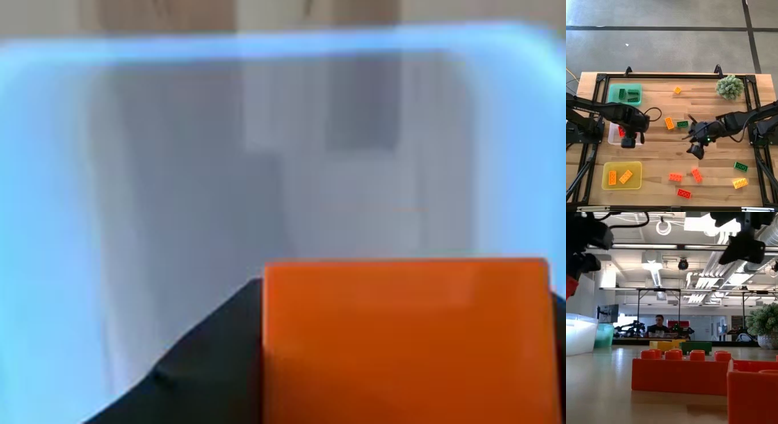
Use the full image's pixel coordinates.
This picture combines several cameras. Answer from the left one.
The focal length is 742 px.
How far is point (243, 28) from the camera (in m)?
0.206
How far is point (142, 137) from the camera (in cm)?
21.4
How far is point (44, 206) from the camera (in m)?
0.218
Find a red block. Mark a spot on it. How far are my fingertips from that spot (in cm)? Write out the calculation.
Where the fingertips would meet: pixel (393, 321), depth ~ 11.0 cm
Red block: pixel (404, 342), depth ~ 8.0 cm
Ahead = object depth - fingertip depth = 8.0 - 11.0 = -3.0 cm
Right of the fingertips ~ -0.1 cm
Down from the fingertips ~ -0.3 cm
Distance = sqrt(ahead**2 + right**2 + down**2) = sqrt((-3.0)**2 + (-0.1)**2 + (-0.3)**2) = 3.0 cm
